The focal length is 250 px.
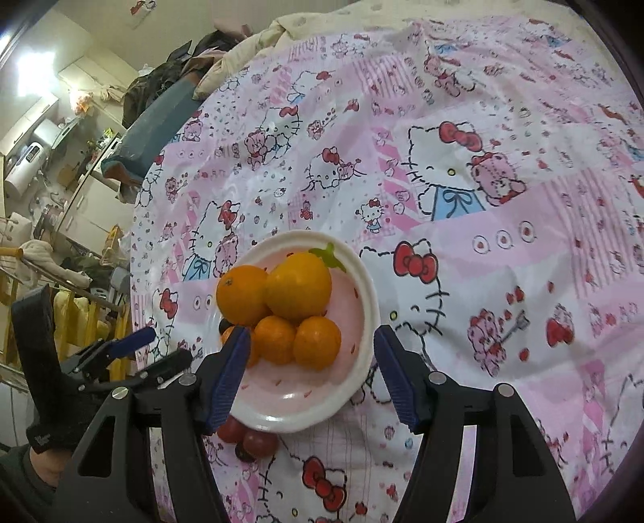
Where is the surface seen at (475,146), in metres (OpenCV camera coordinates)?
(0.167, -0.123, 0.190)

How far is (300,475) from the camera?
165mm

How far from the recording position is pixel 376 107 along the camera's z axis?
0.277 meters

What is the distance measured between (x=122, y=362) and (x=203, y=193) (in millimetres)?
1325

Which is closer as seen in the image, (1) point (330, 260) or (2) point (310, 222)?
(1) point (330, 260)

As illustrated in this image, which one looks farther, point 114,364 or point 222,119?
point 114,364

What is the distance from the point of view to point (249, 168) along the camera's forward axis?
36.8cm

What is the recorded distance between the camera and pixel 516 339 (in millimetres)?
128

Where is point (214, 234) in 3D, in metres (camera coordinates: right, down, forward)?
(-0.141, -0.049, 0.339)

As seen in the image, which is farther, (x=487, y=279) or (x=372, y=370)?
(x=372, y=370)

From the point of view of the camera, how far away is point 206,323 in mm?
282

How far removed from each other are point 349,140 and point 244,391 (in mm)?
311

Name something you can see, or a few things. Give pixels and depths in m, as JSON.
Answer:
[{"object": "tomatoes", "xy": [259, 442], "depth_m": 0.180}, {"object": "plate", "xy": [364, 342], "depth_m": 0.179}, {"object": "tangerines", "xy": [317, 342], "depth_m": 0.182}]

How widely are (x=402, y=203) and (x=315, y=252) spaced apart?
0.317 ft

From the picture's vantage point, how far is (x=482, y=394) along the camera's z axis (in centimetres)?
6.2

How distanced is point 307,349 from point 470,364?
12.6 cm

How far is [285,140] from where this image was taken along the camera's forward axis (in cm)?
35.4

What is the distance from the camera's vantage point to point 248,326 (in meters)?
0.237
